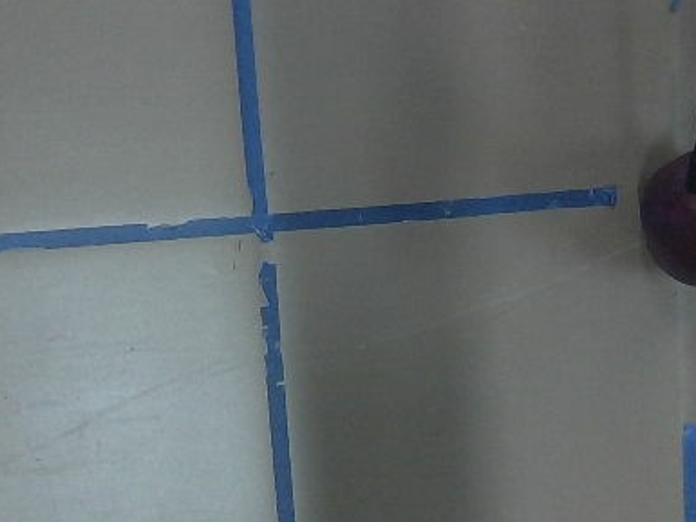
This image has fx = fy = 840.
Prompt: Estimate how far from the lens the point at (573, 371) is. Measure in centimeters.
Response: 48.5 cm

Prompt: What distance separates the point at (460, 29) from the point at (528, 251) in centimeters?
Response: 12.8 cm

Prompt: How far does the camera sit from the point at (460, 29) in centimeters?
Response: 46.3 cm

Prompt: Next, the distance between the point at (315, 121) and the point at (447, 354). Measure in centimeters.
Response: 15.1 cm

